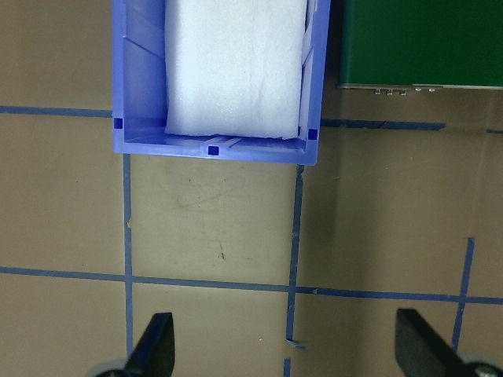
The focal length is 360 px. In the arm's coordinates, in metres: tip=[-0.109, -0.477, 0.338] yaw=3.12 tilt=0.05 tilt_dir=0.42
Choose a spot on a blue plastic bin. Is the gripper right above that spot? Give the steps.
Blue plastic bin: at (140, 107)
Going straight down, the gripper lands at: (276, 197)
Gap right in the picture ≈ -0.146 m
Gap up in the picture ≈ 0.116 m
Picture right, in the arm's axes = (cos(yaw), sin(yaw)) = (cos(3.12), sin(3.12)) = (-1.000, 0.022)
Picture up, in the arm's axes = (-sin(yaw), cos(yaw)) = (-0.022, -1.000)
Move = gap right × picture right + gap up × picture up = -0.146 × (-1.000, 0.022) + 0.116 × (-0.022, -1.000) = (0.143, -0.119) m
Target = tip + move = (-0.109, -0.477) + (0.143, -0.119) = (0.034, -0.596) m
Length of the move = √(0.143² + (-0.119)²) = 0.186 m
Lined up (within 0.02 m)? 0.186 ≥ 0.02, so no
